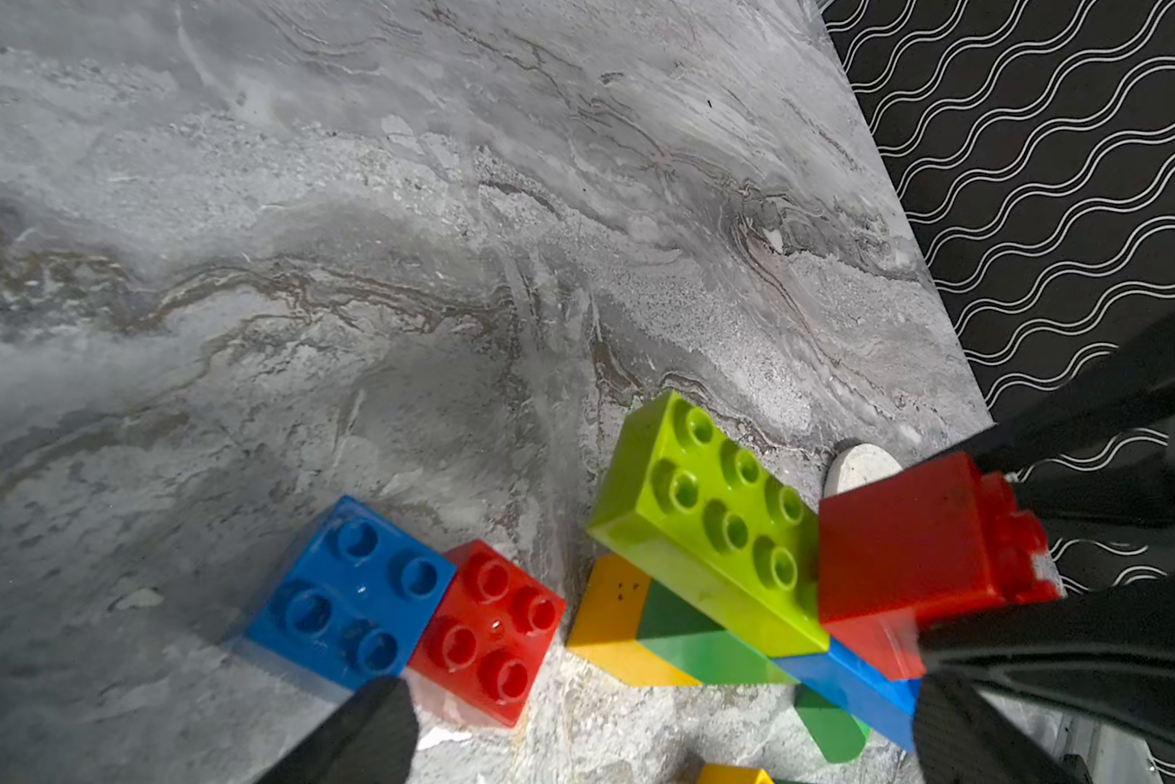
**Question:** Pushing it away from the image centre, which direction does the blue brick at pixel x=361, y=589 go: left or right?
**Answer:** Left.

**Question:** To stop the blue brick at pixel x=361, y=589 from being pushed sideways into the lime green oblong brick at pixel x=697, y=514, which side of the blue brick at pixel x=361, y=589 should a stopper go on, right or left, as the camera sees it?
**Answer:** Right.

